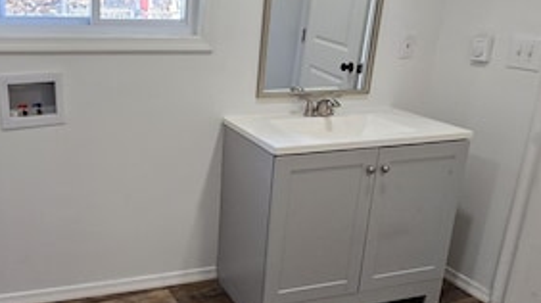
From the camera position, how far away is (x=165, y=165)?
218 cm

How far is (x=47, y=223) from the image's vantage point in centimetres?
198

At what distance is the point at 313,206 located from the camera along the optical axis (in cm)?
206

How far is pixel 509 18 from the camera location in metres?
2.41

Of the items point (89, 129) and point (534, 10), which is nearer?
point (89, 129)

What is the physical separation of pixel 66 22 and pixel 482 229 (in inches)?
83.2

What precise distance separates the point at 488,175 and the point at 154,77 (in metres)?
1.59

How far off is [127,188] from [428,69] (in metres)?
1.63

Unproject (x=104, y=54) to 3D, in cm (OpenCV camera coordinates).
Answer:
(-68, -40, 189)

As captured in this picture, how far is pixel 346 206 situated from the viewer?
2137mm

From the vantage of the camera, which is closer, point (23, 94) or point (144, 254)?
point (23, 94)

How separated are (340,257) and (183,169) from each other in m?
0.76

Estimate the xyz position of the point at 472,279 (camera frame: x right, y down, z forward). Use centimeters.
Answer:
(91, 60, 271)

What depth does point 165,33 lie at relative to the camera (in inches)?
81.3

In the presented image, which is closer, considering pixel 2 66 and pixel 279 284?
pixel 2 66

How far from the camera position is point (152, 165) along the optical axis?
7.04ft

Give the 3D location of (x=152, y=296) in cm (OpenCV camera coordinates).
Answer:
(-56, 67, 226)

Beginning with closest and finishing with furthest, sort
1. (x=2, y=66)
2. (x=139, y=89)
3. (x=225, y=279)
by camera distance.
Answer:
(x=2, y=66), (x=139, y=89), (x=225, y=279)

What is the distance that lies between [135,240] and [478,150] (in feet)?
5.40

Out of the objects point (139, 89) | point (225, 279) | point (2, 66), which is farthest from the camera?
point (225, 279)

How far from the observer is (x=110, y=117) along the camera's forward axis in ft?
6.49

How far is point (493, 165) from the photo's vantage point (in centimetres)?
254

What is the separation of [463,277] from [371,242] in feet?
2.39
